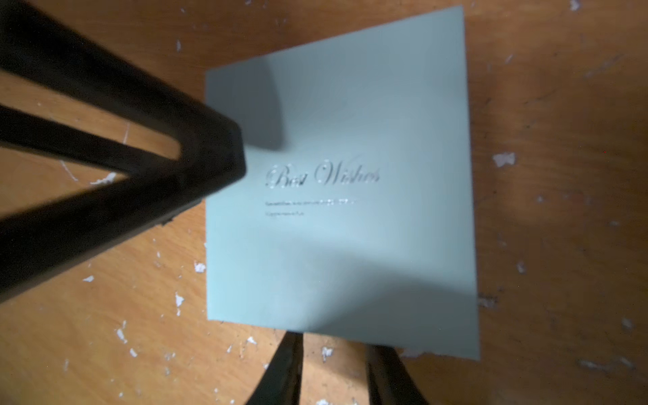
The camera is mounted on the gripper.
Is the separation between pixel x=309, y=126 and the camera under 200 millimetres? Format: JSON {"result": true}
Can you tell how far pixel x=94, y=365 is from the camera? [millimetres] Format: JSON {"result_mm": 162}
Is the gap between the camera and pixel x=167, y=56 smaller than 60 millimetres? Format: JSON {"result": false}
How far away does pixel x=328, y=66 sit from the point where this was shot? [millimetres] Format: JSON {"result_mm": 78}
